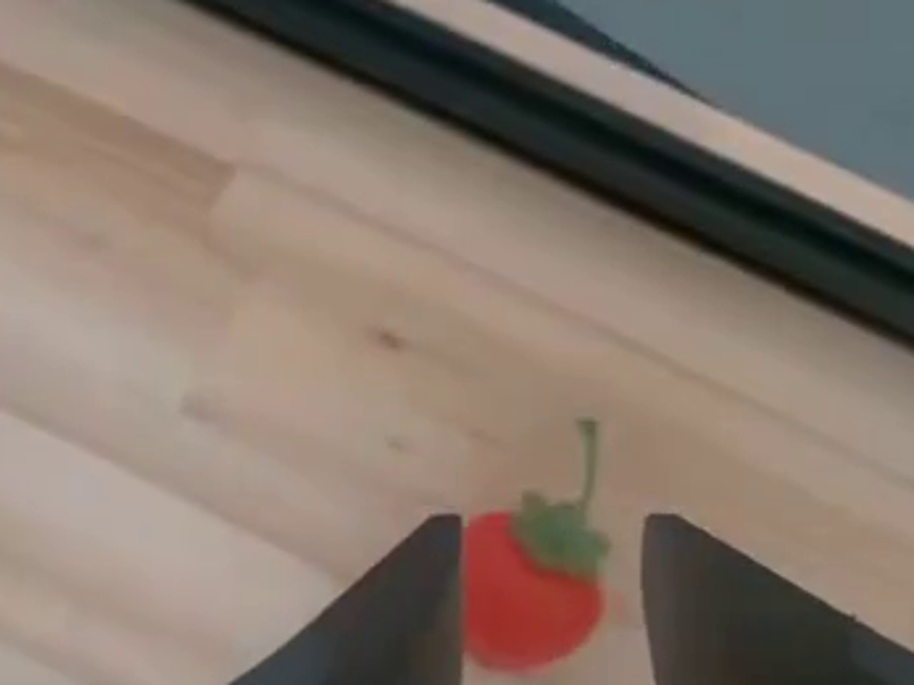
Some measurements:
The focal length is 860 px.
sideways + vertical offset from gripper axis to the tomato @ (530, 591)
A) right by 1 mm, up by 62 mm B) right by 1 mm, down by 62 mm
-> B)
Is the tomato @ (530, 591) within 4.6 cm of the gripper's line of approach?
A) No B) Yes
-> A)
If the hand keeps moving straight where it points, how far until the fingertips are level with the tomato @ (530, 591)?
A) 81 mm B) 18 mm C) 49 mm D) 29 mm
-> A)
